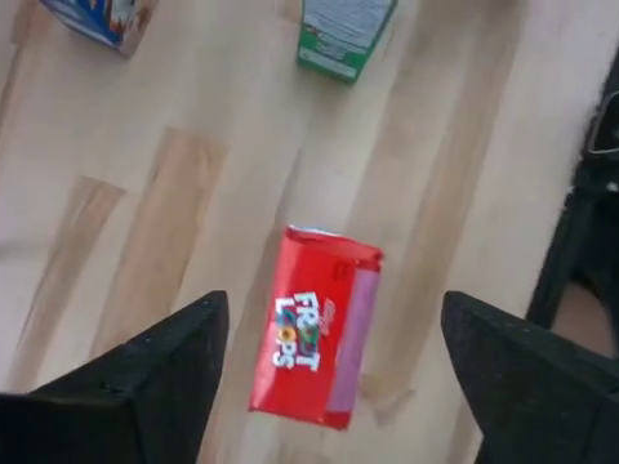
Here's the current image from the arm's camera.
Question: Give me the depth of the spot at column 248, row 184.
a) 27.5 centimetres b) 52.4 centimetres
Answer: a

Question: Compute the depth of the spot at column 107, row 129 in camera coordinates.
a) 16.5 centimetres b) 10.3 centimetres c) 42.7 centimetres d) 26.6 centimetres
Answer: d

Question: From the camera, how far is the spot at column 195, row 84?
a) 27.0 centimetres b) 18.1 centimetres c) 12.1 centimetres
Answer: a

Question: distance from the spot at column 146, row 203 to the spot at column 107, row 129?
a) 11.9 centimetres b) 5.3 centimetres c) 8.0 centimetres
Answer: b

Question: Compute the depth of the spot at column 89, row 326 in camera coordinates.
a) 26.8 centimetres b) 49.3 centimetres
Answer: a

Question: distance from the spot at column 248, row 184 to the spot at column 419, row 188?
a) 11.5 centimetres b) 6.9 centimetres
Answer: a

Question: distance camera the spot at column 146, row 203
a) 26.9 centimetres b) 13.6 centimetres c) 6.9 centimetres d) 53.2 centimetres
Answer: a

